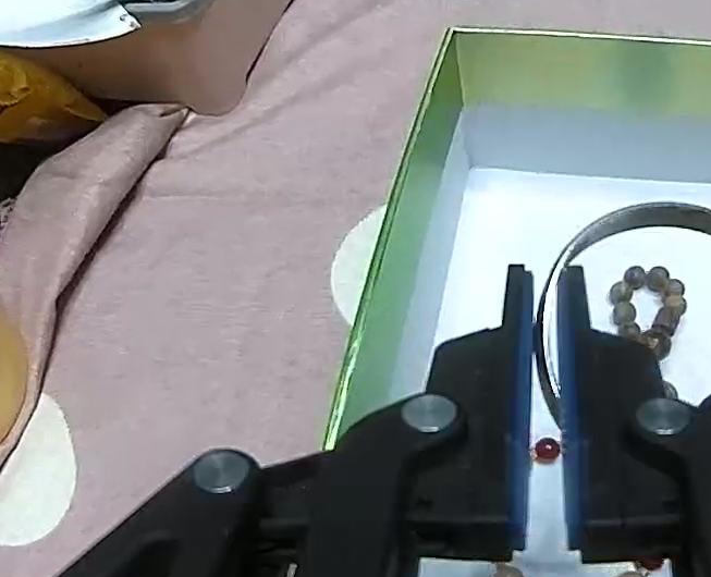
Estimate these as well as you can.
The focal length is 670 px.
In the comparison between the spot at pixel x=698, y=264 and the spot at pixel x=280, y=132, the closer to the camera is the spot at pixel x=698, y=264.
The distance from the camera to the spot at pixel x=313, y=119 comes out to 304 mm.
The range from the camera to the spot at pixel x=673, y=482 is 72 mm.
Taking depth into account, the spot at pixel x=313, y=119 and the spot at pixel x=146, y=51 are 86 mm apart.
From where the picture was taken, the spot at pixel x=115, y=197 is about 289 mm away.
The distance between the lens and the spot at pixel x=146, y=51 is 287 mm.
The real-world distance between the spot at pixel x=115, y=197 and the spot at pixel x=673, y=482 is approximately 268 mm.
